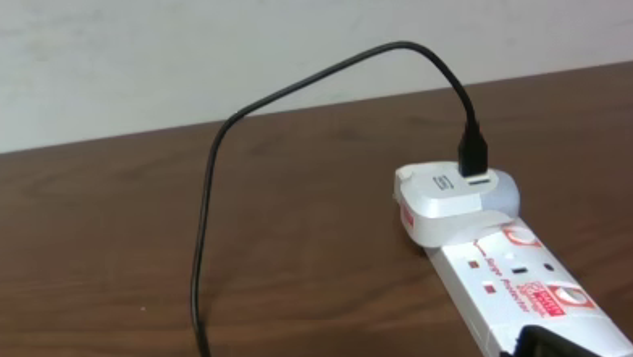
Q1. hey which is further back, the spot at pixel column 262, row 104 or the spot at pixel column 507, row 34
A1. spot at pixel column 507, row 34

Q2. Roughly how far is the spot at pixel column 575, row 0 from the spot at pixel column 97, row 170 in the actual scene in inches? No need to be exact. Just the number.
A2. 21

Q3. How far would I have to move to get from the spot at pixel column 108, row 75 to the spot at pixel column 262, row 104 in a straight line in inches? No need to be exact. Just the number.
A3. 9

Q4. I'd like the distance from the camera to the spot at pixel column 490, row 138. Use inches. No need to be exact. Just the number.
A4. 21

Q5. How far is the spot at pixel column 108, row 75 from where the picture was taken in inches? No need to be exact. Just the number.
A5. 22

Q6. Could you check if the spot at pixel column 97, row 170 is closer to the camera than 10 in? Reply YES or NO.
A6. NO

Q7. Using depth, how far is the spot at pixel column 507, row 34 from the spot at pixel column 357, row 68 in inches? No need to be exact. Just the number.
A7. 7

